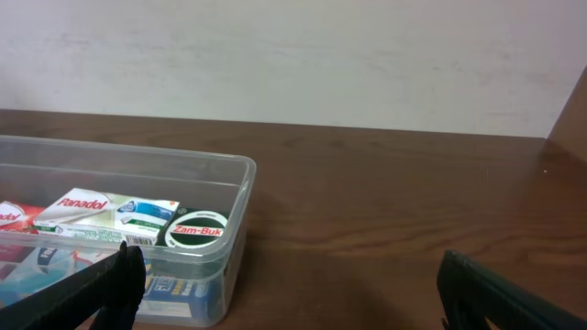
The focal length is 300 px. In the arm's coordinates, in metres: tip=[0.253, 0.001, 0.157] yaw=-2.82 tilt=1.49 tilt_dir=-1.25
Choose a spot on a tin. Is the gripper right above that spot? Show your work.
Tin: at (199, 232)
Where the gripper would land: below the image
Error right in the image ≈ -0.083 m
Error up in the image ≈ 0.138 m
Image right, in the arm's axes = (cos(yaw), sin(yaw)) = (cos(-2.82), sin(-2.82)) = (-0.949, -0.316)
Image up, in the arm's axes = (-sin(yaw), cos(yaw)) = (0.316, -0.949)
Move = error right * image right + error up * image up = -0.083 * (-0.949, -0.316) + 0.138 * (0.316, -0.949) = (0.122, -0.105) m
Goal = tip + move = (0.253, 0.001) + (0.122, -0.105) = (0.375, -0.104) m
Distance to move = sqrt(0.122^2 + (-0.105)^2) = 0.161 m
Lined up (within 0.02 m)? 0.161 >= 0.02, so no
